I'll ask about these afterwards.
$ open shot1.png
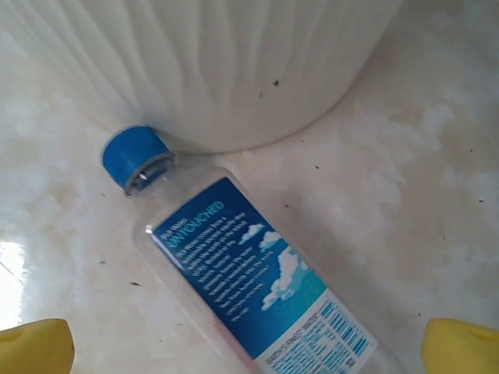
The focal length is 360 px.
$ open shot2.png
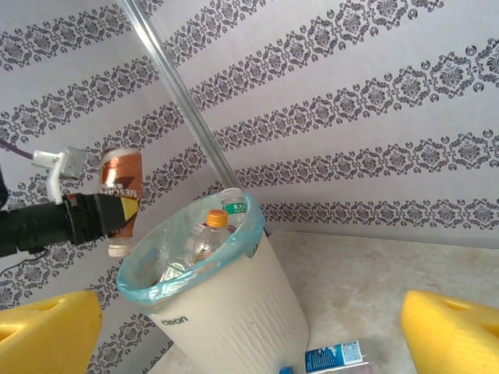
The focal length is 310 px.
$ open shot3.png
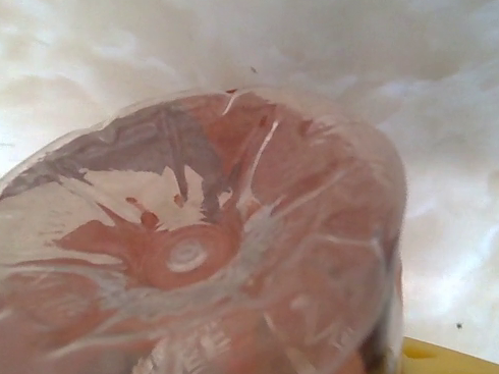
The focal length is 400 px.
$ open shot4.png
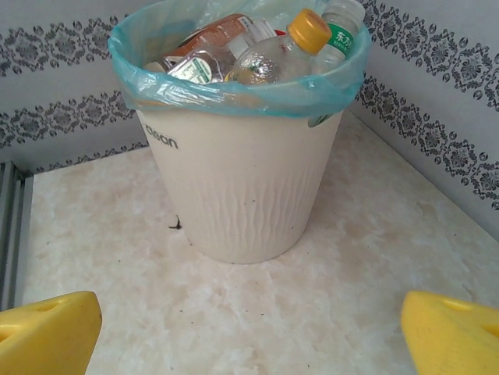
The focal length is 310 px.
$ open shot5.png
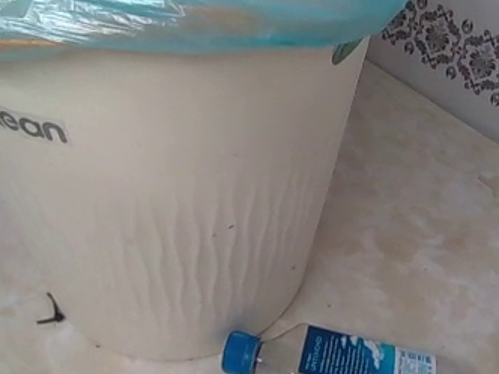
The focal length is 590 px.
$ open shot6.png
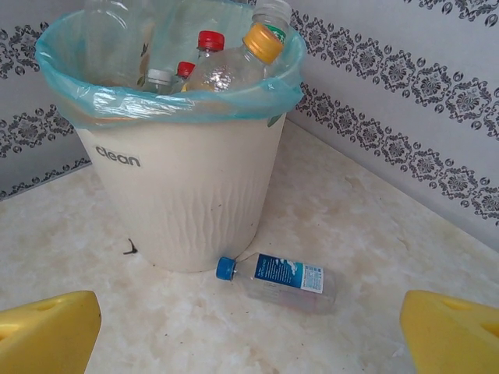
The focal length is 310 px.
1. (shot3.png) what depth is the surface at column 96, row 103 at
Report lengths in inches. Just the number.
4.9
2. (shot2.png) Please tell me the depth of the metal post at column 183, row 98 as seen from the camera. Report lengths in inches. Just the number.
34.3
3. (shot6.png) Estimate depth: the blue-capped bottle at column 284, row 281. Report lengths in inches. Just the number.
15.7
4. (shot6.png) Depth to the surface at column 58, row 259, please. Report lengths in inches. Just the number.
17.9
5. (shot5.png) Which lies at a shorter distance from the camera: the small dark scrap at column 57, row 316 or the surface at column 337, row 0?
surface at column 337, row 0
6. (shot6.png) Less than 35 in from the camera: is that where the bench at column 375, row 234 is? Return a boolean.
true
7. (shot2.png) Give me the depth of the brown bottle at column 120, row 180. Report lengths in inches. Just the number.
17.8
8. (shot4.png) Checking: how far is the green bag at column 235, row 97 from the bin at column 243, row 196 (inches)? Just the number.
5.1
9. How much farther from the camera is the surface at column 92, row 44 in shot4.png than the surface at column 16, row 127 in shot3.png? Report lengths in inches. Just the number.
16.6
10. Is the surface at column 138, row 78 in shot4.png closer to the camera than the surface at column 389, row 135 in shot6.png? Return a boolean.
true
